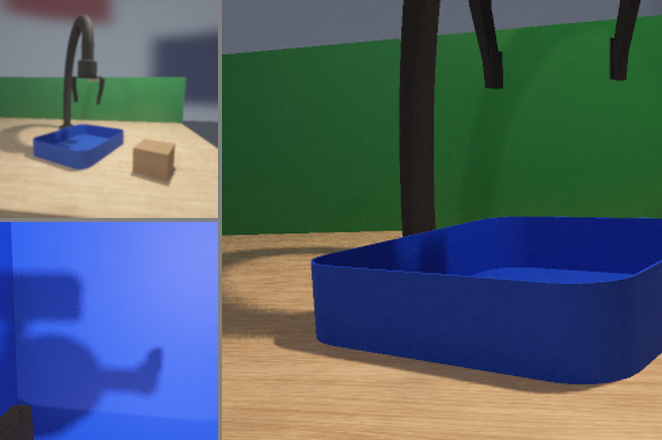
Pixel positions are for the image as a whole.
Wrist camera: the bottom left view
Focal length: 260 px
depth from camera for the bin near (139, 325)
279mm
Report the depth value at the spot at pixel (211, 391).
284mm
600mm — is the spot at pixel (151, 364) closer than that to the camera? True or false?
True
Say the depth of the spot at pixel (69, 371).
302mm
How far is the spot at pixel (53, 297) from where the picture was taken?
285mm
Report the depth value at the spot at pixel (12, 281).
285mm
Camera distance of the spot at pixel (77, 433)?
319mm
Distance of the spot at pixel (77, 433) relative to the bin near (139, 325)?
151mm
